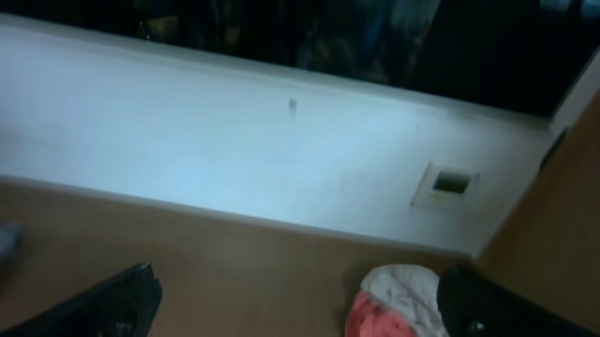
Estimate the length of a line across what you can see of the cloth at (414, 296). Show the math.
Real size ≈ 9.7 cm
Endpoints: (401, 313), (434, 273)
Apparent size = √((434 - 401)² + (313 - 273)²) = 52 px
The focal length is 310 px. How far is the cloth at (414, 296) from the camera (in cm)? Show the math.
Depth = focal length · real size / apparent size = 310 · 9.7 / 52 = 57.8 cm
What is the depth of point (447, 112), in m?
0.643
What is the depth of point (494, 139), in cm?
66.9
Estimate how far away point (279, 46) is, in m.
0.618
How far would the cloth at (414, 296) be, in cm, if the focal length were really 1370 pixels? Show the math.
Depth = focal length · real size / apparent size = 1370 · 9.7 / 52 = 255.6 cm
